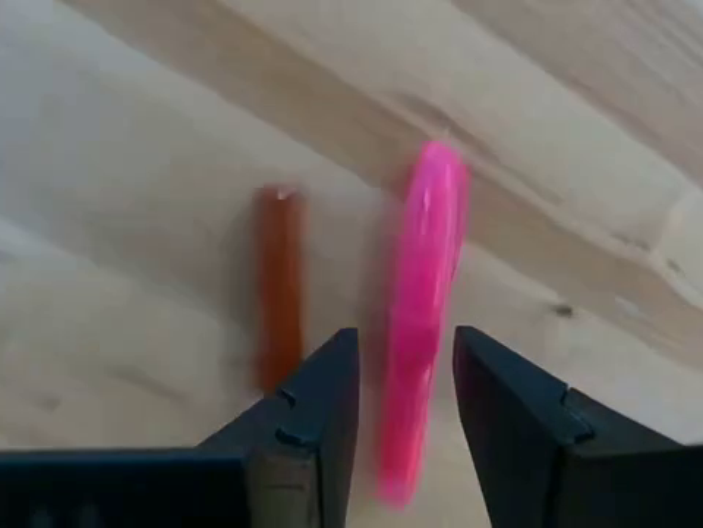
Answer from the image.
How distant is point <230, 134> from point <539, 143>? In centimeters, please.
~7.5cm
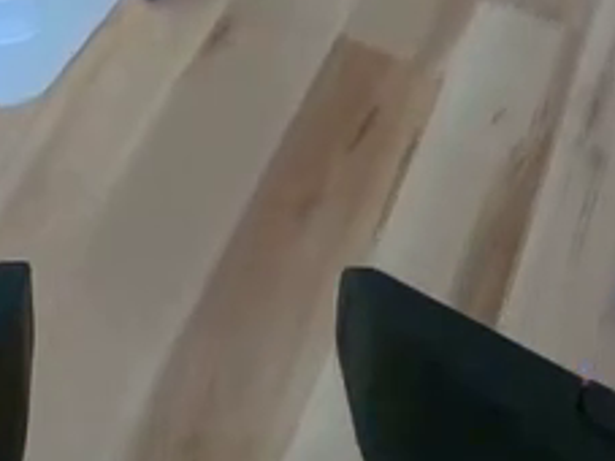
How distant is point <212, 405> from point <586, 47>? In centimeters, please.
~21.3cm
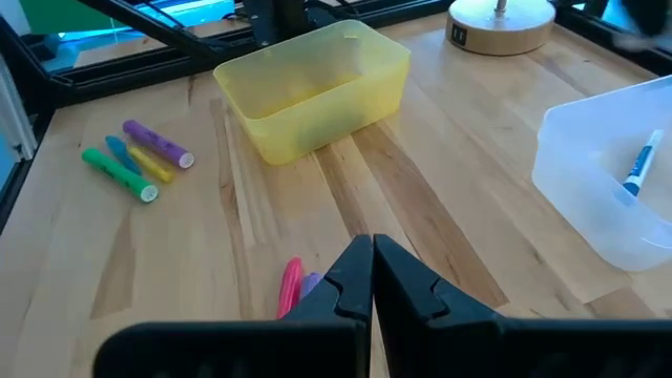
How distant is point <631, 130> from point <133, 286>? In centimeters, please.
~46.3cm
